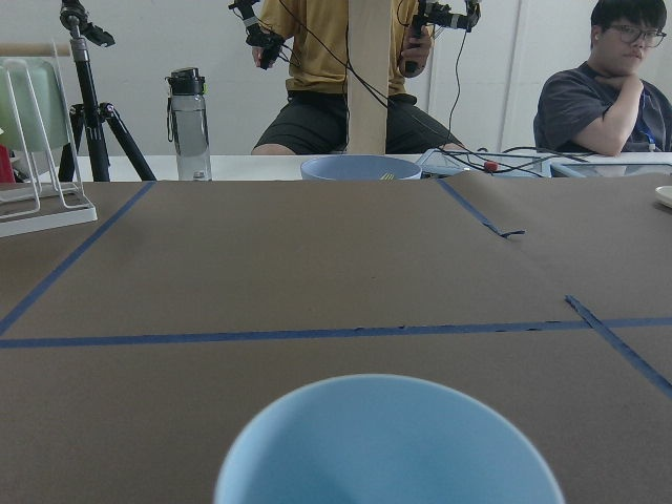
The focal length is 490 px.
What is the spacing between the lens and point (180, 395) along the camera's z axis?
0.266 metres

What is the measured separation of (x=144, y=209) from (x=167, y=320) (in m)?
0.264

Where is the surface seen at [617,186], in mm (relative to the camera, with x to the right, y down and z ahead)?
(390, -95, 675)

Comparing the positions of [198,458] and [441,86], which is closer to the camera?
[198,458]

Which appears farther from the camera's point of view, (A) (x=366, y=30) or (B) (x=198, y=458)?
(A) (x=366, y=30)

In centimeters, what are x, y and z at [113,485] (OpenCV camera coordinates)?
(-9.7, 10.0, 21.1)

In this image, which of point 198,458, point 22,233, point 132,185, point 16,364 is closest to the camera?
point 198,458

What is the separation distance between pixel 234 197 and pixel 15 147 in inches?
9.24

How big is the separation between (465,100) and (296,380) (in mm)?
2545

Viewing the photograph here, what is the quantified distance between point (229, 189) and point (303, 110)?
0.987 meters

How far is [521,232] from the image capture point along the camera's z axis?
498 millimetres

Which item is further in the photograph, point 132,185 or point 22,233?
point 132,185

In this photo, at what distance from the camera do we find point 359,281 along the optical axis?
39.6cm

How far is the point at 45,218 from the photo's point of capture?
49.5 cm

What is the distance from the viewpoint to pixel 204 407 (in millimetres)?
257

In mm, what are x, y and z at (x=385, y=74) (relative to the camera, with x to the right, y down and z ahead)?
(122, -448, 1211)

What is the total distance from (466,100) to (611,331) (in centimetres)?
244.1

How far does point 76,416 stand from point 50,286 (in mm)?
170

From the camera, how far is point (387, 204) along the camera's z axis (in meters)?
0.588

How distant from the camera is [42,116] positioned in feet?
1.652

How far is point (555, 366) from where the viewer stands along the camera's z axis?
29.4 cm

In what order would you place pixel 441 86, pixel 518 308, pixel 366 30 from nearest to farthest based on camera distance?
1. pixel 518 308
2. pixel 366 30
3. pixel 441 86

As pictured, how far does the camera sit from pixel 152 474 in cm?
21.7
